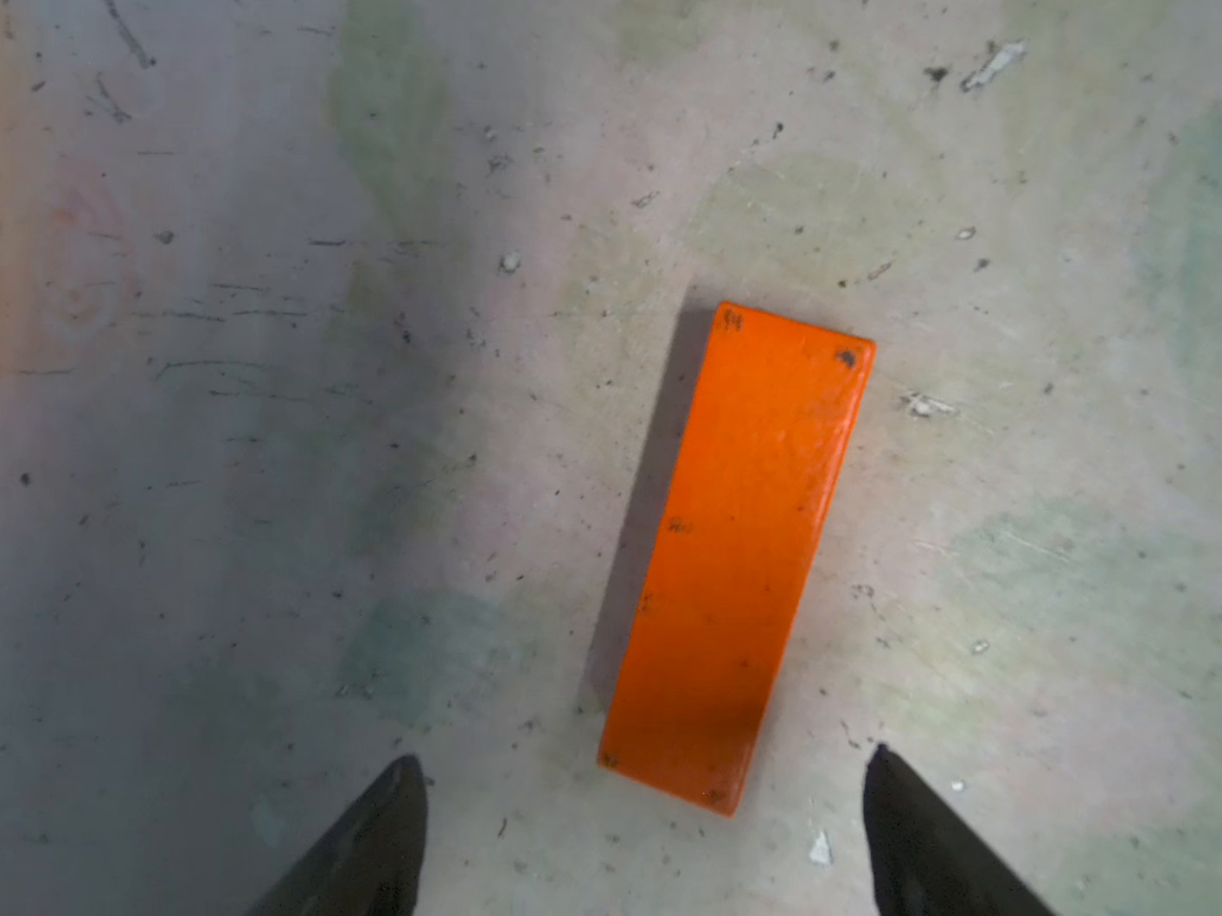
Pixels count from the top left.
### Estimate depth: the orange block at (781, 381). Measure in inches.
Depth: 4.0 inches.

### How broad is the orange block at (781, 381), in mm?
Just about 27 millimeters.

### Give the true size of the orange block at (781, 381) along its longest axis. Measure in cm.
I'd guess 8.5 centimeters.

